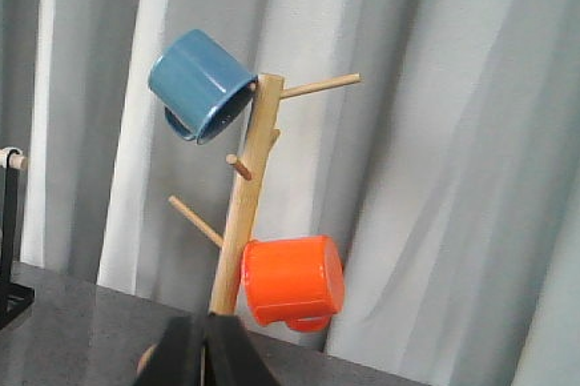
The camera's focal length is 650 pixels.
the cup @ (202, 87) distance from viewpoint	518 mm
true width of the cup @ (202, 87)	80 mm
